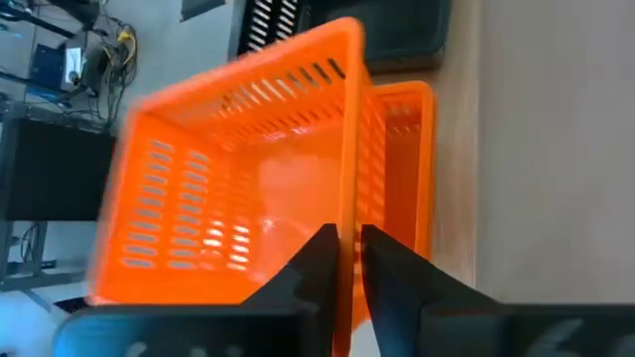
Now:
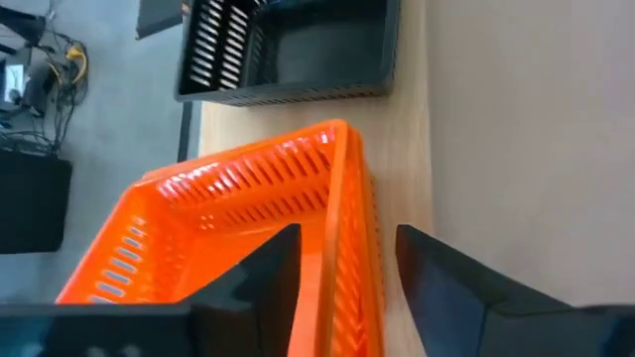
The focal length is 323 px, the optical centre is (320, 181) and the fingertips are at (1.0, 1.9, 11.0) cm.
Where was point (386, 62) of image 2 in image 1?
[439, 36]
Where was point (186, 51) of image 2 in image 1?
[243, 20]
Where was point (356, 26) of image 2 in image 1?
[406, 1]
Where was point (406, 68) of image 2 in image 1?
[456, 47]
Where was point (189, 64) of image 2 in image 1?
[247, 32]
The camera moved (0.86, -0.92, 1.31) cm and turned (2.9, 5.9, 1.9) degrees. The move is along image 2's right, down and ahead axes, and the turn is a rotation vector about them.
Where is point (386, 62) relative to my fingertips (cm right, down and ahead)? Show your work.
In image 1: (439, 36)
Lens distortion: small
Corrected for the turn = (439, 36) rotated by (-2.9, -5.9, -1.9) degrees = (396, 56)
Shift in x = 396 - 386 = 10 px
Pixels from centre = 396 - 320 = 76 px
Depth = (focal length * move right - pixels from centre * move ahead) / shift = (323 * 0.86 - 76 * 1.31) / 10 = (277.78 - 99.56) / 10 = 178.22 / 10 = 17.8 cm
Right of the camera = (x - centre x) * depth / focal length = (386 - 320) * 17.8 / 323 = 3.6 cm
Down from the camera = (y - centre y) * depth / focal length = (62 - 181) * 17.8 / 323 = -6.6 cm
From the fingertips = (right, down, depth) - fingertips = (3.6, -6.6, 17.8) - (1.0, 1.9, 11.0) = (2.6, -8.5, 6.8) cm
Is that point where the fingertips would close? no
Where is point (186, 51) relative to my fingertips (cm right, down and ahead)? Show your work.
In image 1: (243, 20)
Lens distortion: small, but there's too little parallax to triangulate reliably
Depth ≈ 22.8 cm
Right of the camera ≈ -9.6 cm
Down from the camera ≈ -9.3 cm
From the fingertips = (right, down, depth) - fingertips = (-9.6, -9.3, 22.8) - (1.0, 1.9, 11.0) = (-10.6, -11.2, 11.8) cm
Is that point where the fingertips would close? no
